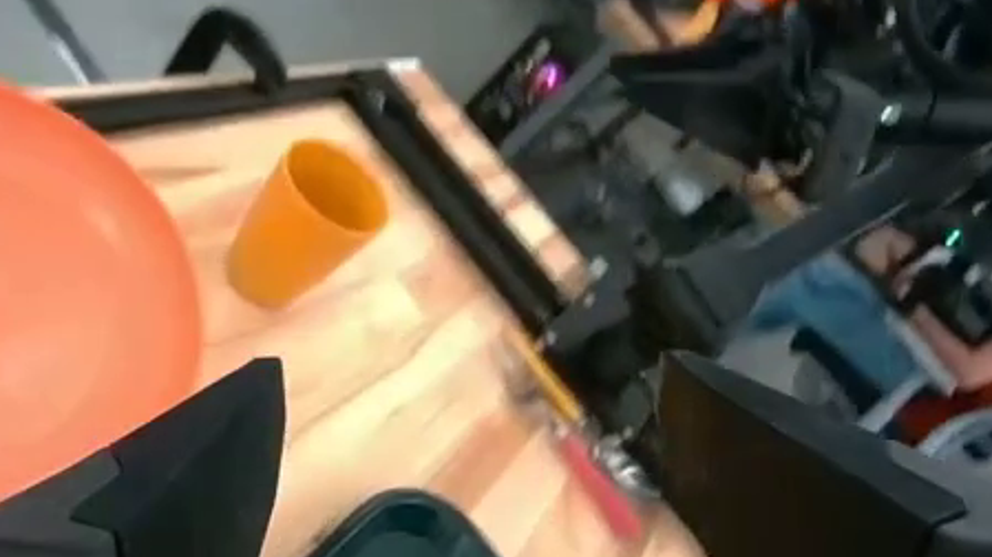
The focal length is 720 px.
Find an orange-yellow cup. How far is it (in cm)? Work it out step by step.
Position in the image: (301, 246)
Endpoints: (235, 288), (359, 165)
Apparent size = sqrt((359 - 235)^2 + (288 - 165)^2) = 175 px
Physical size ≈ 11.7 cm
Depth = focal length * physical size / apparent size = 720 * 11.7 / 175 = 48.1 cm
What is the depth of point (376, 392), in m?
0.52
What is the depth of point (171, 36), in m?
2.07
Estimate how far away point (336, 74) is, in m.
0.71
